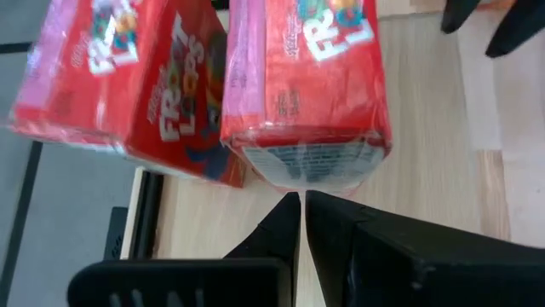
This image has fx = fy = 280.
[request] How much distance separates the camera from the spot at pixel <80, 14>, in centimeters?
[reply] roughly 8.8 centimeters
[request] The spot at pixel <474, 37> or the spot at pixel <183, 191>, which one's closer?
[reply] the spot at pixel <183, 191>
[request] what is distance of the spot at pixel <110, 37> to the camera
Use centimeters.
[reply] roughly 8.5 centimeters
[request] what's the gap in depth from the spot at pixel <52, 16> to the spot at pixel <54, 215>
Use centimeters.
[reply] roughly 129.6 centimeters
[request] What distance separates the spot at pixel <62, 55> from the camera, in centimeters?
[reply] roughly 8.5 centimeters
